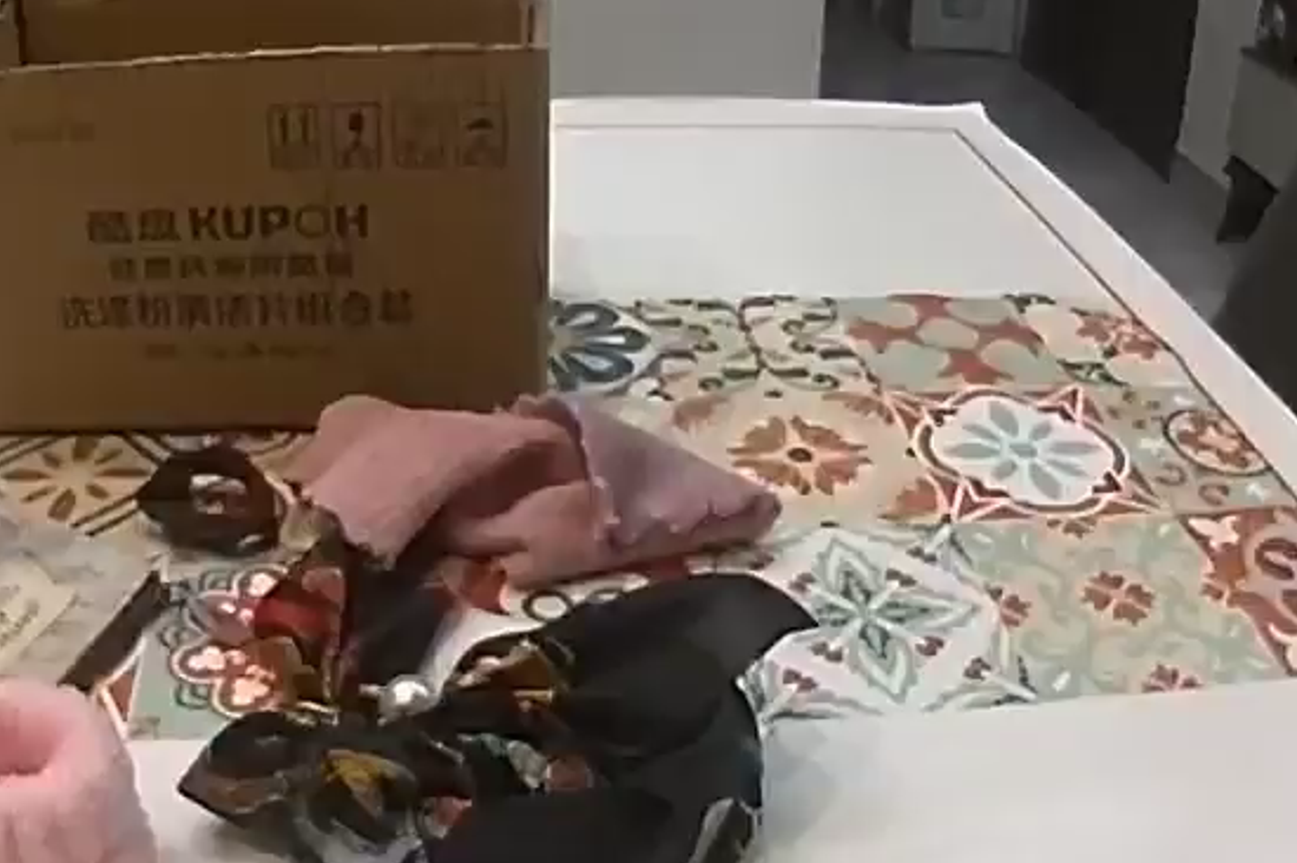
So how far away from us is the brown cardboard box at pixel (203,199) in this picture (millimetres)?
505 mm.
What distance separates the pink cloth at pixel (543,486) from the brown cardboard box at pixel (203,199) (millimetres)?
159 mm.
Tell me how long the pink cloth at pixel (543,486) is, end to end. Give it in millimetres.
155 mm.
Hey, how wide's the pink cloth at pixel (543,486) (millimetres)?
62 mm.
